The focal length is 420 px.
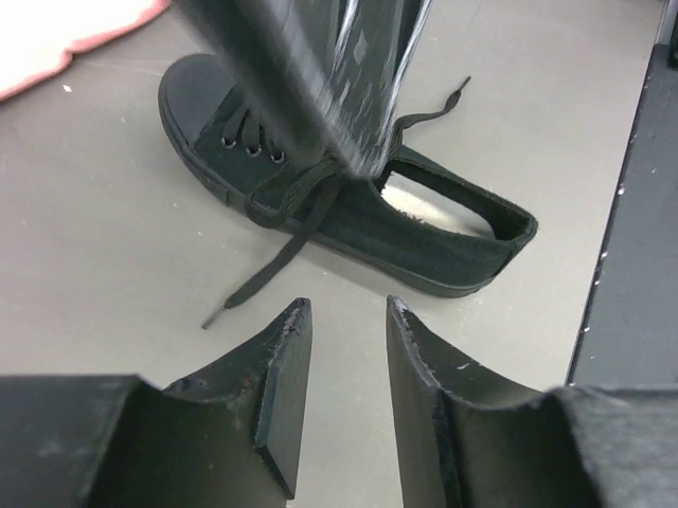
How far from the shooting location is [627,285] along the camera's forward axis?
0.908 ft

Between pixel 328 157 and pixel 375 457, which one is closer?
pixel 328 157

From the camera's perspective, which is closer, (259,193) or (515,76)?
(259,193)

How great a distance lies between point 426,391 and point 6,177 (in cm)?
33.4

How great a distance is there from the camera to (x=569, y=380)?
25.8 centimetres

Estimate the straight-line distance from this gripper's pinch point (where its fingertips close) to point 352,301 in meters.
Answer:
0.118

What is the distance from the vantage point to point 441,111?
31.3cm

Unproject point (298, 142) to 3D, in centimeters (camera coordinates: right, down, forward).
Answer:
(-1.7, -4.1, 15.1)

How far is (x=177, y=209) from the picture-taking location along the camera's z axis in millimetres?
280

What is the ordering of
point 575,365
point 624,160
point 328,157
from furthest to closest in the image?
point 624,160 > point 575,365 > point 328,157

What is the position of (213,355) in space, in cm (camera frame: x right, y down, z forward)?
(-8.0, 6.2, 25.3)

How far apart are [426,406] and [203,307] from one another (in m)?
0.224

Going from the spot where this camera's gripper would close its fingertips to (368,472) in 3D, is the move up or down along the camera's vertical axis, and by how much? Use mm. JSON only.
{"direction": "down", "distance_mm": 107}

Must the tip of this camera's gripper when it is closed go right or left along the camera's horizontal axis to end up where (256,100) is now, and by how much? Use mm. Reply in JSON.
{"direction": "left", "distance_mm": 30}

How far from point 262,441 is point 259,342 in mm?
37

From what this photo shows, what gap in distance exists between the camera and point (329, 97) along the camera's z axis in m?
0.111

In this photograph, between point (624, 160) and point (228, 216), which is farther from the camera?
point (624, 160)

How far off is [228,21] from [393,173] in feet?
0.511

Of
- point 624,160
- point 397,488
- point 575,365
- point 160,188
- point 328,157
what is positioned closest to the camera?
point 328,157

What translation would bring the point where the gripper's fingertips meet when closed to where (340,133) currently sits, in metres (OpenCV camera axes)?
(-0.002, -0.053, -0.032)

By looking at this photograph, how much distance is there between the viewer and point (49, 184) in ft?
0.922

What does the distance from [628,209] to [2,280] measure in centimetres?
42.7

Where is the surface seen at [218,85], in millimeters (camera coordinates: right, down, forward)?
(-79, -107, 260)

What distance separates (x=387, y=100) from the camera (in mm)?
123

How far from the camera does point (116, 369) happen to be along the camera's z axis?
0.812 ft

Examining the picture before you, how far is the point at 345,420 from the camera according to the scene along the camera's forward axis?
24.5cm

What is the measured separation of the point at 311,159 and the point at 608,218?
244 mm
